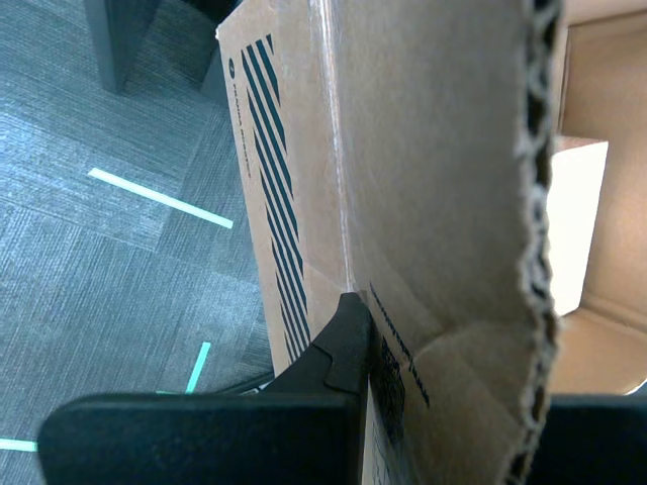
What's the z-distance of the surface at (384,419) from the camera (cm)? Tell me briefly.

The range from the camera to the surface at (384,419) is 8.6 centimetres.

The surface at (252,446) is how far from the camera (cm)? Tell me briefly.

In this image, the depth of the surface at (252,446) is roughly 3.5 centimetres.

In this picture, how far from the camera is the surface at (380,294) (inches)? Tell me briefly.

Relative to the camera, the surface at (380,294) sits at a depth of 3.4 inches.

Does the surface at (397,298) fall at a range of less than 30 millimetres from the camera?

no

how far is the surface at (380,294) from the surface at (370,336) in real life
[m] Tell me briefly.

The distance of the surface at (370,336) from the surface at (380,294) is about 0.009 metres.

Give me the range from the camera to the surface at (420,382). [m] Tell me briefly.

The surface at (420,382) sits 0.066 metres from the camera.

